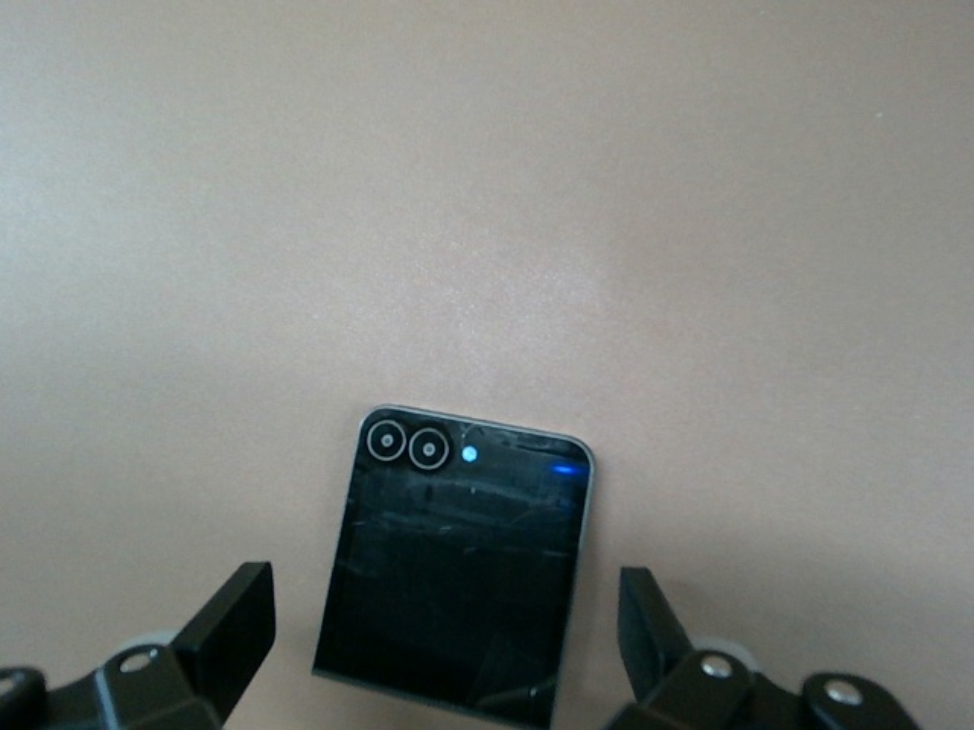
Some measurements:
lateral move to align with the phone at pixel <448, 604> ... Left by 0.2 cm.
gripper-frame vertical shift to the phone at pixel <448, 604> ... Down by 1.5 cm.
